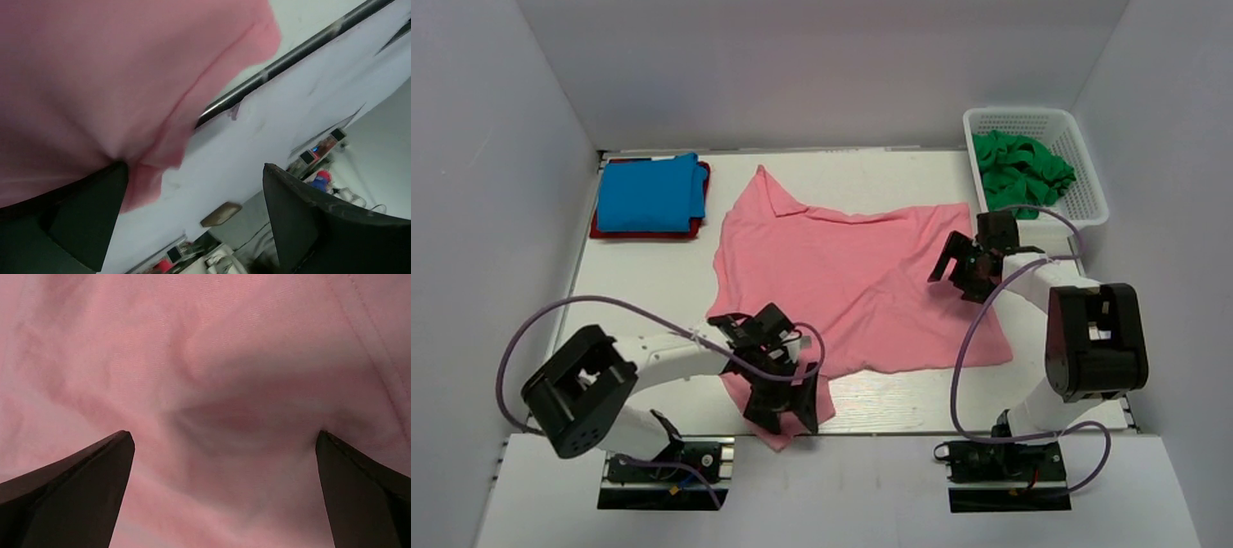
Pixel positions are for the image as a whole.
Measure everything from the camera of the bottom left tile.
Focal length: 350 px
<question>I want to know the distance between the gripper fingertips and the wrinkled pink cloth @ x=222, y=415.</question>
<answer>0.5 inches</answer>
